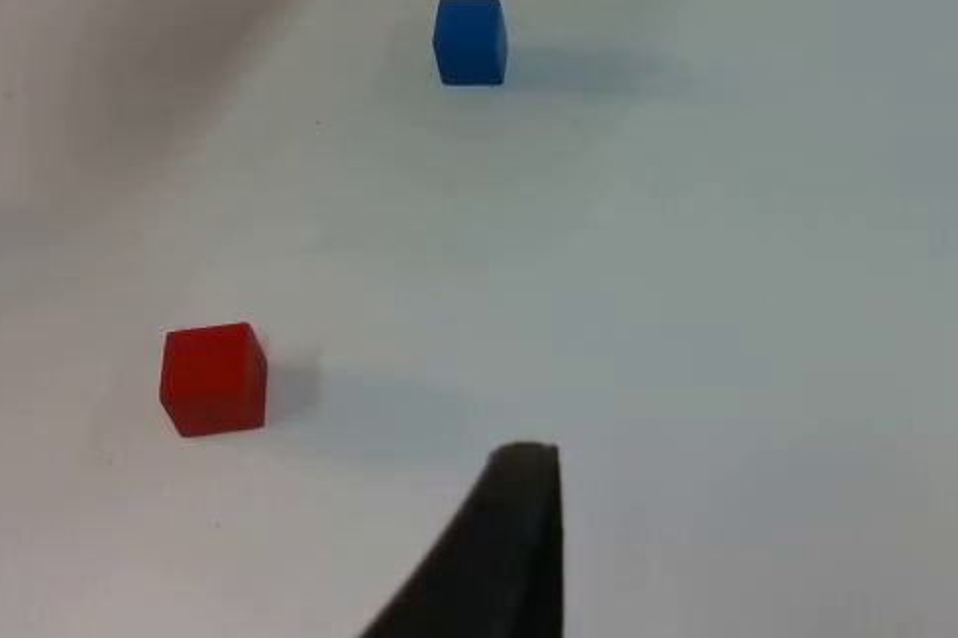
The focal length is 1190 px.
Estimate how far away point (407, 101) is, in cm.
54.4
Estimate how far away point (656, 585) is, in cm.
39.6
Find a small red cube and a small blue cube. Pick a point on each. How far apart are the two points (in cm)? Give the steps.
Small red cube: pixel (212, 375), depth: about 42.1 cm
Small blue cube: pixel (468, 42), depth: about 52.8 cm
Offset across the image: about 15.2 cm
Depth offset = 52.8 - 42.1 = 10.7 cm
Distance = sqrt(offset across the image^2 + depth offset^2) = sqrt(15.2^2 + 10.7^2) = 18.6 cm
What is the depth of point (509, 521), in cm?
9.7
